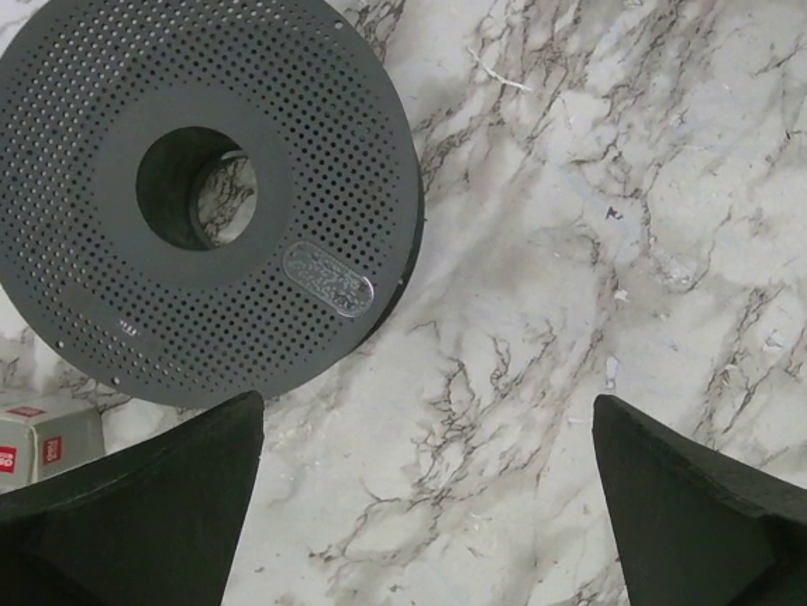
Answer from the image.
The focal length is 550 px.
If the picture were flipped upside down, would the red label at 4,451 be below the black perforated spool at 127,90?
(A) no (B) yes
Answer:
(A)
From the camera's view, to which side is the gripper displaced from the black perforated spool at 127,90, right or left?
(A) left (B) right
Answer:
(B)
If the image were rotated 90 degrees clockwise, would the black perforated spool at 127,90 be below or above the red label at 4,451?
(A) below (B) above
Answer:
(A)
